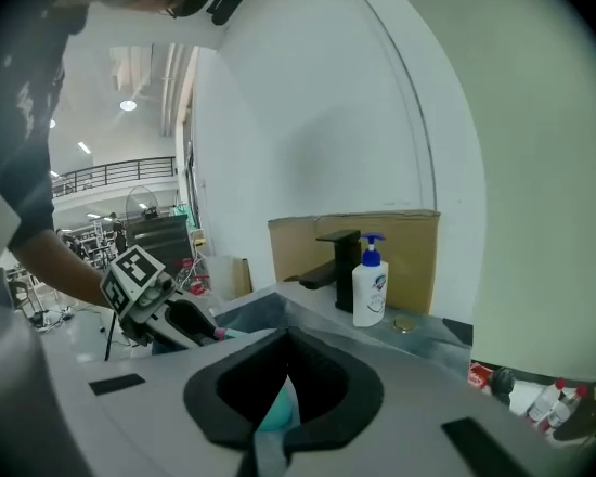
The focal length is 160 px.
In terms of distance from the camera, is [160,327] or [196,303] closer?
[160,327]

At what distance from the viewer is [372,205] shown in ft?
1.250

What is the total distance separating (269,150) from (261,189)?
18.0cm

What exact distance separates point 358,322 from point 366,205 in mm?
273

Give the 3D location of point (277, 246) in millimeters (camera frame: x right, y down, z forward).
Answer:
(-86, 35, 695)

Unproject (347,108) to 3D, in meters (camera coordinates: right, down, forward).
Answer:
(0.135, -0.350, 0.370)

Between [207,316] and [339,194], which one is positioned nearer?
[207,316]

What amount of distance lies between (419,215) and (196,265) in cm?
125.5

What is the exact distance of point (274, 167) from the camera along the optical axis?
63.9cm

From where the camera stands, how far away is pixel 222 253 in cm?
146.0

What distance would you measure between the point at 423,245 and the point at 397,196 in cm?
12.1

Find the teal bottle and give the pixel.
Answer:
[280, 405]

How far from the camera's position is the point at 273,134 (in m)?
0.606

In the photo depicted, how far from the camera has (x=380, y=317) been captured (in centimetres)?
27.9

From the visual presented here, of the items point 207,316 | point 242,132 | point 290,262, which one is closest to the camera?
point 207,316

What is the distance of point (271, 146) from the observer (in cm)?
63.1

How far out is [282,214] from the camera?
0.655 meters

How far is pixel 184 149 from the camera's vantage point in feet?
12.785
